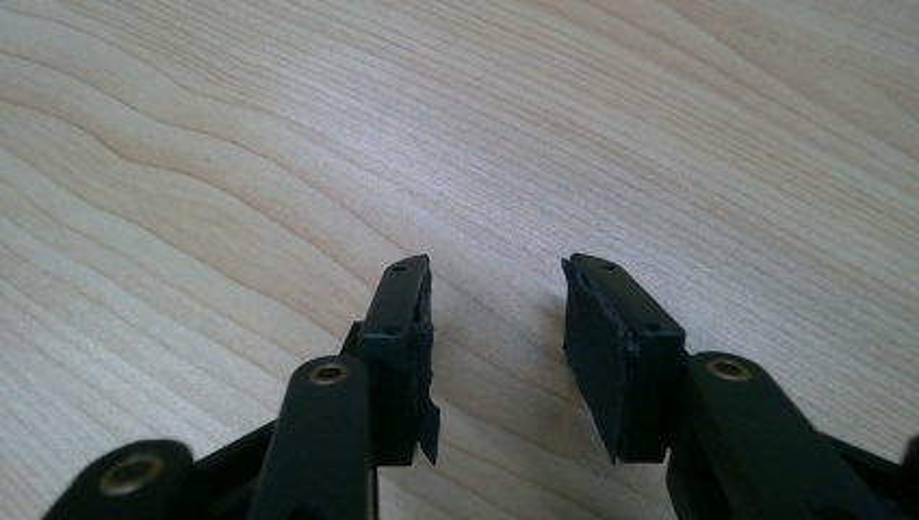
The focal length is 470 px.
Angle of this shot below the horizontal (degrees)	70
